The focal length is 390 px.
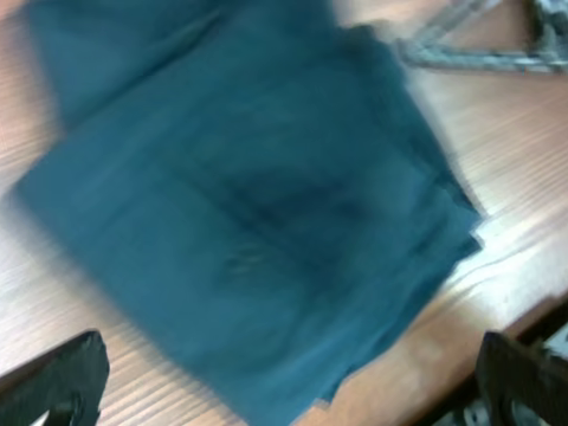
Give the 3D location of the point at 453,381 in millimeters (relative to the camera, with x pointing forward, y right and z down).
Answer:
(378, 171, 169)

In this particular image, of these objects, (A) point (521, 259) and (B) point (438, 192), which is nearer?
(B) point (438, 192)

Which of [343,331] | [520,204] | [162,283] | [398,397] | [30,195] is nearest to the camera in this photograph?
[30,195]

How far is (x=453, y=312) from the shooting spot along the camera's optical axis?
0.37 meters

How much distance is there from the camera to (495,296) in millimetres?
385

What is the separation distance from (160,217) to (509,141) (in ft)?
1.08

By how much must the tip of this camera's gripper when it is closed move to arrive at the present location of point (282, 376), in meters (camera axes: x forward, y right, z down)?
(0.210, -0.003, 0.097)

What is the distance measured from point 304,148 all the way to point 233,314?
0.445 ft

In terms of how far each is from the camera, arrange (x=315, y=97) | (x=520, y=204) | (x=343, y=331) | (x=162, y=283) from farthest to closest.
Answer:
(x=520, y=204)
(x=343, y=331)
(x=315, y=97)
(x=162, y=283)

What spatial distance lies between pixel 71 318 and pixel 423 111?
1.018ft

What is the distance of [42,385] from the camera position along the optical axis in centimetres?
7.2

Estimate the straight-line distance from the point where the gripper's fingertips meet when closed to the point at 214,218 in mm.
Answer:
190

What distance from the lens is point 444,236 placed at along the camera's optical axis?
351 millimetres

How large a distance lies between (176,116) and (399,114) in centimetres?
18.0

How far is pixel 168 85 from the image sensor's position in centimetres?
25.5

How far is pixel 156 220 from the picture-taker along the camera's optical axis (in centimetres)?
26.2

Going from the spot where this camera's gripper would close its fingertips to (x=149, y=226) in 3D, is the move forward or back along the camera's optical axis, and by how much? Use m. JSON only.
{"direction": "forward", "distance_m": 0.165}

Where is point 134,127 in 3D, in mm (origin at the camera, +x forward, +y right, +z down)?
(250, -96, -55)

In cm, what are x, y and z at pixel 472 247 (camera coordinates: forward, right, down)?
(36.6, 18.3, 3.4)

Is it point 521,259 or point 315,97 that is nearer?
point 315,97

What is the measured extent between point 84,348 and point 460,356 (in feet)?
1.26

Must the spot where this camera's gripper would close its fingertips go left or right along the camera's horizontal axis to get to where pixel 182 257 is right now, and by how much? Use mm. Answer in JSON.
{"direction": "left", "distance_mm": 72}

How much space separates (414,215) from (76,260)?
26.5 centimetres

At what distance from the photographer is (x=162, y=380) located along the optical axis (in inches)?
10.82

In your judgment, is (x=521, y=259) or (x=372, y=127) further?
(x=521, y=259)

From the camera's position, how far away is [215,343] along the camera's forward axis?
285mm

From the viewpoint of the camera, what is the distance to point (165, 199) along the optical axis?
26.2 cm
